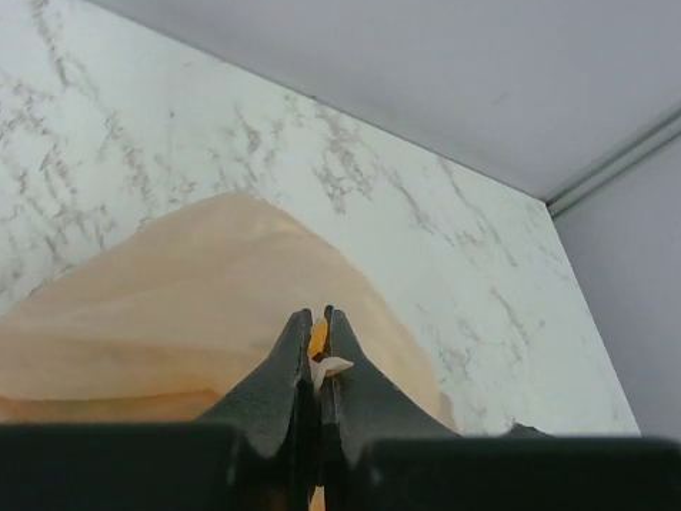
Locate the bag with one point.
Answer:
[146, 320]

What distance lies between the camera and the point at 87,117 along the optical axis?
1.218 feet

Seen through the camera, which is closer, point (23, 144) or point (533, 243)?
point (23, 144)

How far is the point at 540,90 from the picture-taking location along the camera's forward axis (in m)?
0.614

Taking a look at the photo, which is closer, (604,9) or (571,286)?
(604,9)

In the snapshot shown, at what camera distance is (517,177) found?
741mm

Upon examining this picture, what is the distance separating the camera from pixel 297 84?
556mm

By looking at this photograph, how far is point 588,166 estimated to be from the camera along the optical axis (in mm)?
742

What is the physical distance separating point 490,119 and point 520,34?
110mm

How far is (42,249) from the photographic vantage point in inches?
12.02

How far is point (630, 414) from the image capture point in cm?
60.1

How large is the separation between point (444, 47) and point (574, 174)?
1.019 ft

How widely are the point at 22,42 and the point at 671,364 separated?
2.294 ft

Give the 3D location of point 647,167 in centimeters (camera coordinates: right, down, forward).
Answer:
(38.4, -11.0, 70.6)

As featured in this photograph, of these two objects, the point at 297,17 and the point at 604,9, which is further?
the point at 604,9

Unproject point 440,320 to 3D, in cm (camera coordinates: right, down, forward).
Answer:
(8.6, 5.6, 48.7)

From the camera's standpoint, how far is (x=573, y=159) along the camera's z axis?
723 mm

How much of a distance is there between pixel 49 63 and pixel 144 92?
0.220 ft
